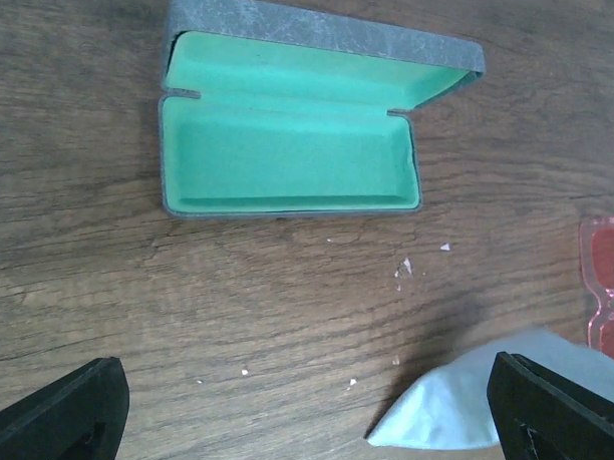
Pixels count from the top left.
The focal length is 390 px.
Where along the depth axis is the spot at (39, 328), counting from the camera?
Looks like 18.2 cm.
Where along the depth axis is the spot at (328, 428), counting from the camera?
Looks like 22.9 cm.
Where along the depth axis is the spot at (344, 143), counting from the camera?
Looks like 26.0 cm.
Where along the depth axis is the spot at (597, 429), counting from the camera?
Looks like 6.0 cm.
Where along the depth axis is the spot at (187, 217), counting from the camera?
Looks like 20.6 cm.
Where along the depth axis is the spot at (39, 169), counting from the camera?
Looks like 19.2 cm.
